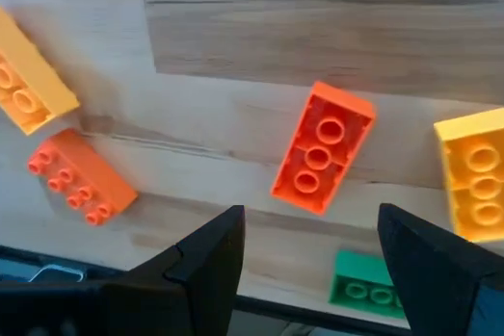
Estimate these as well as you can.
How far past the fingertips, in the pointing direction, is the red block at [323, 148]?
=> In the pointing direction, the distance still to close between the jaws and the red block at [323, 148] is 4.5 cm.
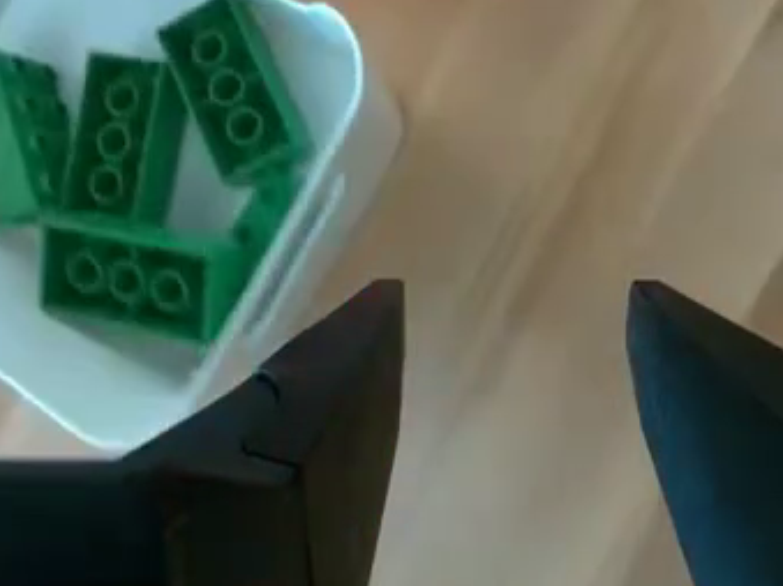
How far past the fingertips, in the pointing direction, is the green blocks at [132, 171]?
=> In the pointing direction, the distance still to close between the jaws and the green blocks at [132, 171] is 16.6 cm.
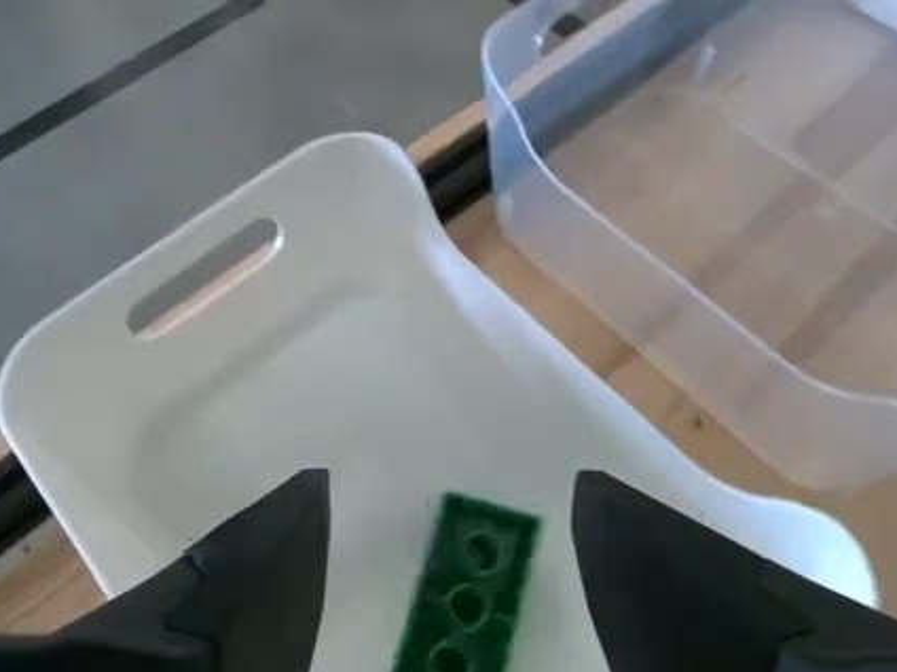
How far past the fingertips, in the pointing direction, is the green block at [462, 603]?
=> In the pointing direction, the distance still to close between the jaws and the green block at [462, 603] is 7.8 cm.
